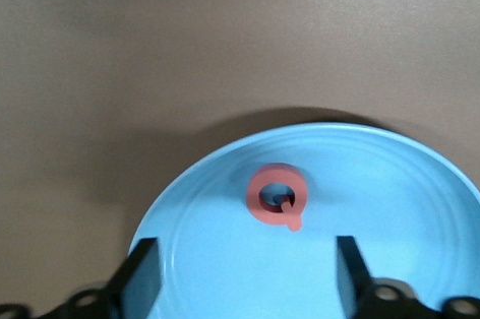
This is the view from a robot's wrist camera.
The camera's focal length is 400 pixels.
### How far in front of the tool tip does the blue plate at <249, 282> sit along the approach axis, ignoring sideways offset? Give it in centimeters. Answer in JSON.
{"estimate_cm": 5.2}

